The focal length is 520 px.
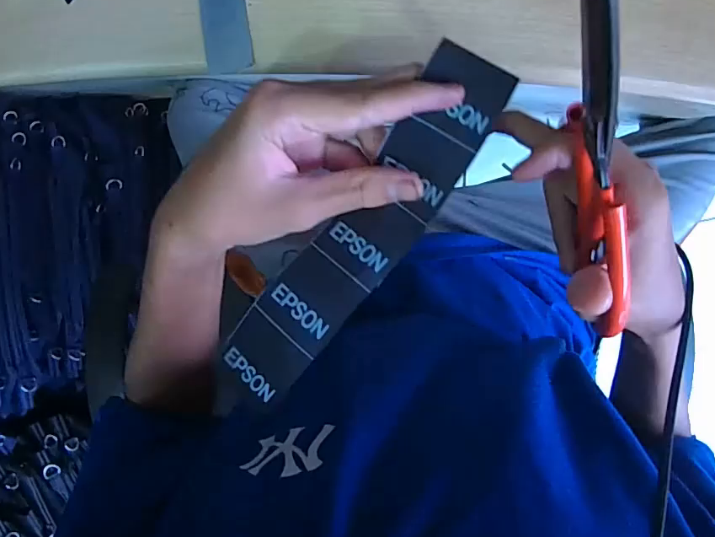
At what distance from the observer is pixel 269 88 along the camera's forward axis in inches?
8.17

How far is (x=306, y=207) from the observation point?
229mm

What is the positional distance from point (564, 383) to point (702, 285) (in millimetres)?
889

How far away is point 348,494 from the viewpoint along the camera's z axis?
0.22 metres

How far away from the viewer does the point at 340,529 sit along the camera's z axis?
0.20m

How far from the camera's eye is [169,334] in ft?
0.98

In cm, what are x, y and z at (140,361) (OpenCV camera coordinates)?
(-14.3, 6.5, 32.1)

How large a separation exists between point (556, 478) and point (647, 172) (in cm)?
15.3

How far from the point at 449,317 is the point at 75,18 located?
38.0 cm

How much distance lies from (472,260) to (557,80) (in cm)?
25.2

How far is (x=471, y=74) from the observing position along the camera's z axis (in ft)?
0.67

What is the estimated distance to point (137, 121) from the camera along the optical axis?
81.3 centimetres

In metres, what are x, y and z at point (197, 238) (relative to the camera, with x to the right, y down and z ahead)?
(-0.075, -0.013, 0.236)

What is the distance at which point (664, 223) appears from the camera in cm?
20.9

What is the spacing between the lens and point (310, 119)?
20.9 centimetres

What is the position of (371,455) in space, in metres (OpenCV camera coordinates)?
(0.007, 0.092, 0.242)

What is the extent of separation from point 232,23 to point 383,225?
148 mm
